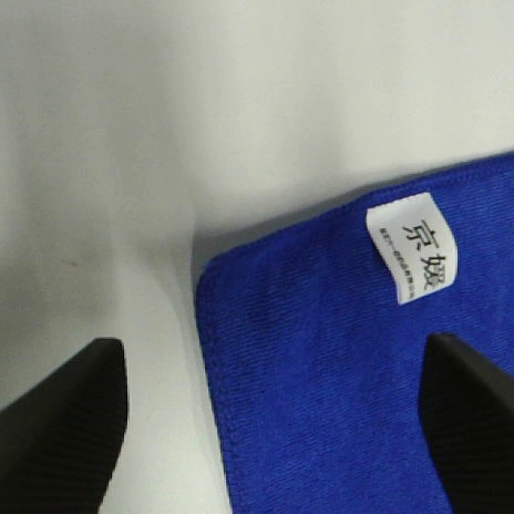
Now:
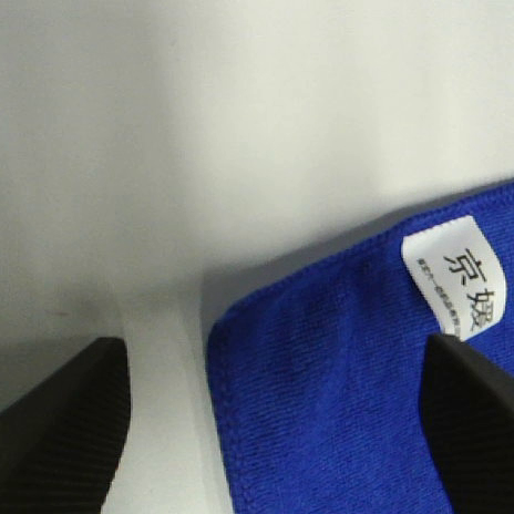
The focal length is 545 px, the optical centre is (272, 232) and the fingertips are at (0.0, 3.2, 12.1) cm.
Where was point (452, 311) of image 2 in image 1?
[407, 271]
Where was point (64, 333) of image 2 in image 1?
[76, 280]
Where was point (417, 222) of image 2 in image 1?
[378, 196]
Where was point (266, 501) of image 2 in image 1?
[246, 431]
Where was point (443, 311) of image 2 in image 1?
[399, 271]
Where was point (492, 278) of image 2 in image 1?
[444, 245]
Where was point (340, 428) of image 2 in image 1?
[313, 372]
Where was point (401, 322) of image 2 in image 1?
[366, 282]
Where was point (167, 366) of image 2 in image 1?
[162, 311]
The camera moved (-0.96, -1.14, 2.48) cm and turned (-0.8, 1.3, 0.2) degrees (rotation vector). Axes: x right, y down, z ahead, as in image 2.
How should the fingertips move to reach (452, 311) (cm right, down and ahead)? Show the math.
In image 1: (407, 271)
Lens distortion: small
Without the rotation = (407, 271) rotated by (0.8, -1.3, -0.2) degrees = (394, 263)
Parallax in x = 394 − 452 = -58 px
Pixels from centre = 394 − 272 = 122 px
Depth = (focal length × move right − pixels from centre × move ahead) ÷ parallax = (545 × (-0.96) − 122 × 2.48) ÷ (-58) = (-523.2 − 302.56) ÷ (-58) = -825.76 ÷ (-58) = 14.2 cm
Right of the camera = (x − centre x) × depth ÷ focal length = (452 − 272) × 14.2 ÷ 545 = 4.7 cm
Down from the camera = (y − centre y) × depth ÷ focal length = (311 − 232) × 14.2 ÷ 545 = 2.1 cm
From the fingertips = (right, down, depth) − fingertips = (4.7, 2.1, 14.2) − (0.0, 3.2, 12.1) = (4.7, -1.1, 2.1) cm
Would closing now pinch that exact spot? no
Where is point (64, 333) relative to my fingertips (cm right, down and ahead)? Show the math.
In image 1: (76, 280)
Lens distortion: small
Without the rotation = (76, 280) rotated by (0.8, -1.3, -0.2) degrees = (62, 273)
Parallax in y = 273 − 333 = -60 px
Pixels from centre = 273 − 232 = 41 px
Depth = (focal length × move down − pixels from centre × move ahead) ÷ parallax = (545 × (-1.14) − 41 × 2.48) ÷ (-60) = (-621.3 − 101.68) ÷ (-60) = -722.98 ÷ (-60) = 12.0 cm
Right of the camera = (x − centre x) × depth ÷ focal length = (64 − 272) × 12.0 ÷ 545 = -4.6 cm
Down from the camera = (y − centre y) × depth ÷ focal length = (333 − 232) × 12.0 ÷ 545 = 2.2 cm
From the fingertips = (right, down, depth) − fingertips = (-4.6, 2.2, 12.0) − (0.0, 3.2, 12.1) = (-4.6, -1.0, -0.1) cm
Would closing now pinch that exact spot? maybe
